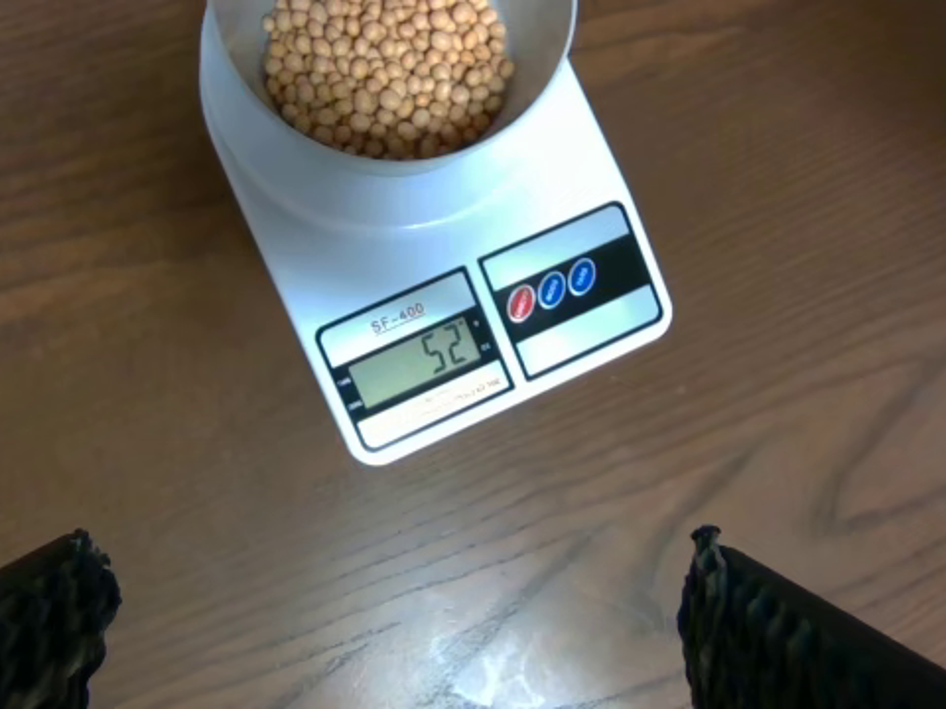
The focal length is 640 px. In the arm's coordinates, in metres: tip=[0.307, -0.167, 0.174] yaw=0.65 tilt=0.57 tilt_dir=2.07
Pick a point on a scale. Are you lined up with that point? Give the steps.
Scale: pixel (466, 274)
Where the gripper would land: (360, 477)
Offset right in the picture ≈ 0.041 m
Offset up in the picture ≈ 0.084 m
Picture right, in the arm's axes = (cos(yaw), sin(yaw)) = (cos(0.65), sin(0.65)) = (0.796, 0.605)
Picture up, in the arm's axes = (-sin(yaw), cos(yaw)) = (-0.605, 0.796)
Move = offset right · picture right + offset up · picture up = 0.041 · (0.796, 0.605) + 0.084 · (-0.605, 0.796) = (-0.018, 0.092) m
Target = tip + move = (0.307, -0.167) + (-0.018, 0.092) = (0.289, -0.075) m
Distance to move = √((-0.018)² + 0.092²) = 0.094 m
Lined up (within 0.02 m)? 0.094 ≥ 0.02, so no
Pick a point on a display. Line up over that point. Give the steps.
Display: pixel (434, 353)
Where the gripper would land: (360, 477)
Offset right in the picture ≈ 0.029 m
Offset up in the picture ≈ 0.052 m
Picture right, in the arm's axes = (cos(yaw), sin(yaw)) = (cos(0.65), sin(0.65)) = (0.796, 0.605)
Picture up, in the arm's axes = (-sin(yaw), cos(yaw)) = (-0.605, 0.796)
Move = offset right · picture right + offset up · picture up = 0.029 · (0.796, 0.605) + 0.052 · (-0.605, 0.796) = (-0.008, 0.059) m
Target = tip + move = (0.307, -0.167) + (-0.008, 0.059) = (0.299, -0.108) m
Distance to move = √((-0.008)² + 0.059²) = 0.060 m
Lined up before moving (within 0.02 m)? 0.060 ≥ 0.02, so no
